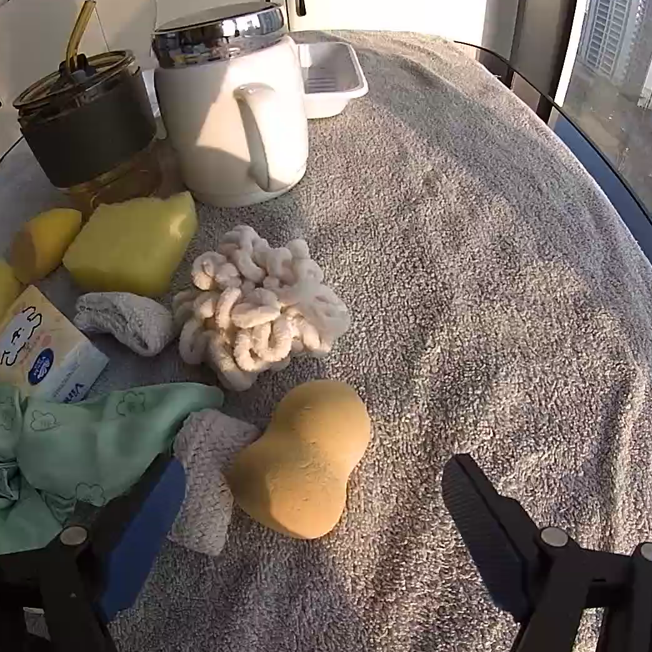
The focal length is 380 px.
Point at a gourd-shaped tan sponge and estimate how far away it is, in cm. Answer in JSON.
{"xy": [304, 460], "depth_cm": 11.2}
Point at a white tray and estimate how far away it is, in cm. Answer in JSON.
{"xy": [332, 79], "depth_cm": 32.9}
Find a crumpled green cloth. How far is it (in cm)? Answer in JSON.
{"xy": [73, 447], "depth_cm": 12.0}
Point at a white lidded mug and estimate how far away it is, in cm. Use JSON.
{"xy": [235, 116], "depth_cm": 16.9}
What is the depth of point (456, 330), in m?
0.168
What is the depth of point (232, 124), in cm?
17.3
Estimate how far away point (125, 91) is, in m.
0.168
